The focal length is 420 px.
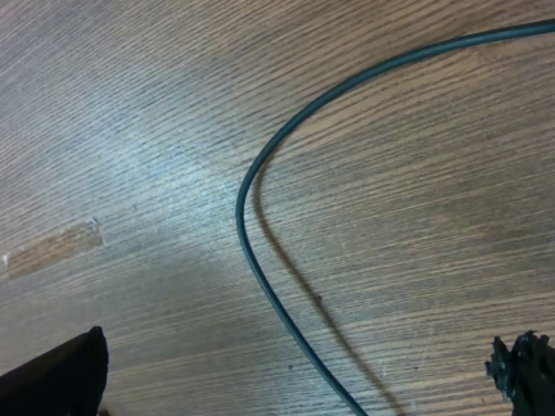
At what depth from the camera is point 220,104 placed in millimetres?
204

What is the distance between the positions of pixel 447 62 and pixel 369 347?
0.13m

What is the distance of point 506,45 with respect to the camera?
15.0 cm

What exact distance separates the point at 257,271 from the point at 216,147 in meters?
0.07

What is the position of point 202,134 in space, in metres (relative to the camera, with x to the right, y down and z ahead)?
(-0.037, -0.037, 0.211)

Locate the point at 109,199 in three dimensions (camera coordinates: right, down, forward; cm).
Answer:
(-9.4, -0.5, 24.2)

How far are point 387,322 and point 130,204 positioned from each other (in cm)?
15.0

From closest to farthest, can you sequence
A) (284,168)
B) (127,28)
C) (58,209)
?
(284,168), (127,28), (58,209)

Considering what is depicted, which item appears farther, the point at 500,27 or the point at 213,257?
the point at 213,257

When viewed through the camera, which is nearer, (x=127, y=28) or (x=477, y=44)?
(x=477, y=44)

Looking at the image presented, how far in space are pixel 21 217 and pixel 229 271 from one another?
15.0cm

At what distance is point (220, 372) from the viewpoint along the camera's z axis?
23.3cm

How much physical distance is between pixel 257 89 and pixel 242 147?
0.093ft

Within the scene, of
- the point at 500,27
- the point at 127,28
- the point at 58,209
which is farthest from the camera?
the point at 58,209

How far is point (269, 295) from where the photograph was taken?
0.21m

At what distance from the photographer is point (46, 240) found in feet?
0.88

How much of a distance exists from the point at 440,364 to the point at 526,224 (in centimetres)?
7.3

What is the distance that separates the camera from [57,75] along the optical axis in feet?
0.79

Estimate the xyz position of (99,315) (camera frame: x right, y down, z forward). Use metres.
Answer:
(-0.107, 0.065, 0.261)

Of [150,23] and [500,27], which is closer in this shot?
[500,27]

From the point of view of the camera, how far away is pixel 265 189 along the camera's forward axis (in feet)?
0.66

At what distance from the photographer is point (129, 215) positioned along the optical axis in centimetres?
23.9

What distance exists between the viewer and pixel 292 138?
192 mm
